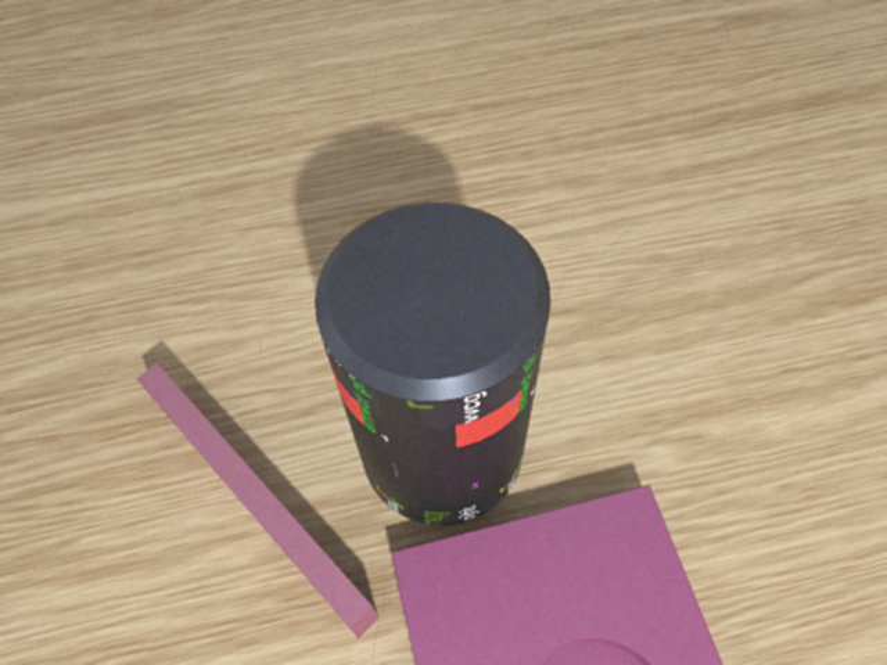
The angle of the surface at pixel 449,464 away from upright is 0 deg.
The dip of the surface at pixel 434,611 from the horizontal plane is 0 deg.
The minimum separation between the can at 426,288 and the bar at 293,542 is 1.2 inches.
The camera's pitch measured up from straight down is 30 deg.
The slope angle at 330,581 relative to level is 0 deg.
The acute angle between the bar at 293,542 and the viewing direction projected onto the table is 42 deg.
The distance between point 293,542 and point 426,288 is 4.7 inches.
